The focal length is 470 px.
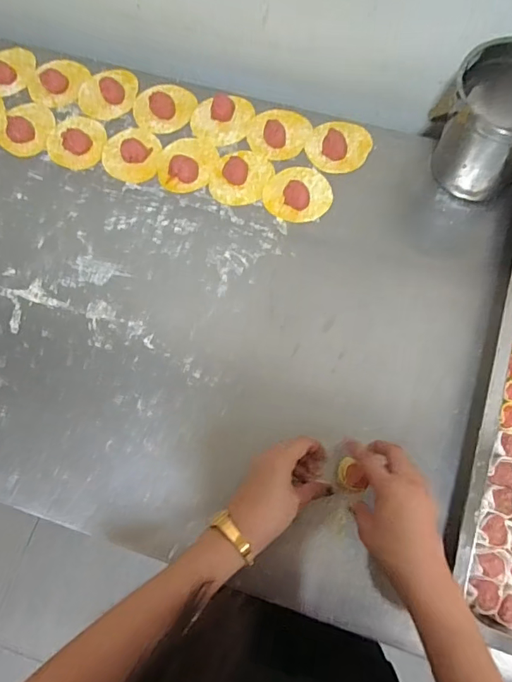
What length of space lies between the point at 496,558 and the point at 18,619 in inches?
48.70

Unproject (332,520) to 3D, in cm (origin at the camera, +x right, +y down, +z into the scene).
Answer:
(8.1, 19.0, 49.4)

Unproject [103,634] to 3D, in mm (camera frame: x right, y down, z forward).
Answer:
(-114, 220, 350)

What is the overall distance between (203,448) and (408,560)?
23.7 cm

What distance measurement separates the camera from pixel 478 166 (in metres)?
0.57

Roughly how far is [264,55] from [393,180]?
0.24 meters

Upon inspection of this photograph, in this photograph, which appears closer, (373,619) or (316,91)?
(373,619)

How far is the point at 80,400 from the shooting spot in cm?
53.8

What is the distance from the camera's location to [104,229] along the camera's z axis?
1.982 ft

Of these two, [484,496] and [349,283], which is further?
[349,283]

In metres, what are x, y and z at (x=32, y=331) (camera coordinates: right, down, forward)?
(-0.270, -0.012, 0.565)

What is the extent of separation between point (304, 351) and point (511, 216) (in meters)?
0.33

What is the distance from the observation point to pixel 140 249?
0.59 meters

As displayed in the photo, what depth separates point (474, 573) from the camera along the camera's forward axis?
1.457ft

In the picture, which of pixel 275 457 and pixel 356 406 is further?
pixel 356 406

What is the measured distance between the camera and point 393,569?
38.2 cm

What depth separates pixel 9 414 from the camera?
535 millimetres

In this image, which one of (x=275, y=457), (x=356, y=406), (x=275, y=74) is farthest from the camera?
(x=275, y=74)

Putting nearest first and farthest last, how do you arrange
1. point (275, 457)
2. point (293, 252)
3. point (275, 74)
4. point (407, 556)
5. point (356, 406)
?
point (407, 556) → point (275, 457) → point (356, 406) → point (293, 252) → point (275, 74)

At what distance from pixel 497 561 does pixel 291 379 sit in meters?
0.27

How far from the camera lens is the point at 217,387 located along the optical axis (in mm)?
536

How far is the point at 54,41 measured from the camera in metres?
0.75

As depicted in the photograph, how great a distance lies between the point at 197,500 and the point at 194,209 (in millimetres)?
360
